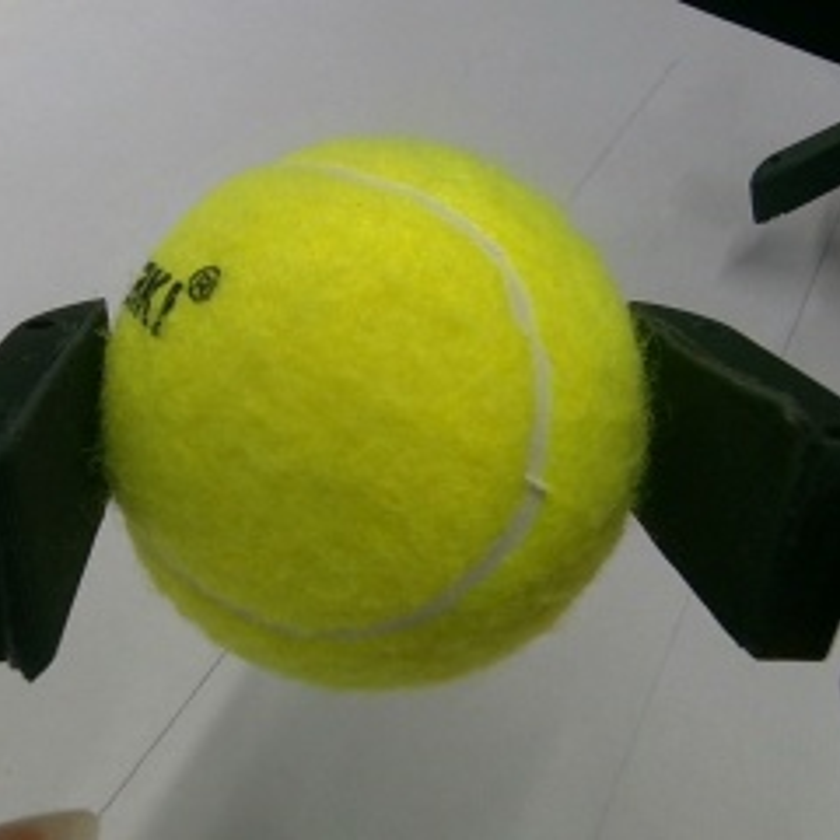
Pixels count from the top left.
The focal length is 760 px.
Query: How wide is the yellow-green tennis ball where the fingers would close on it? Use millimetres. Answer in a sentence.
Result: The width across the yellow-green tennis ball works out to 53 mm.
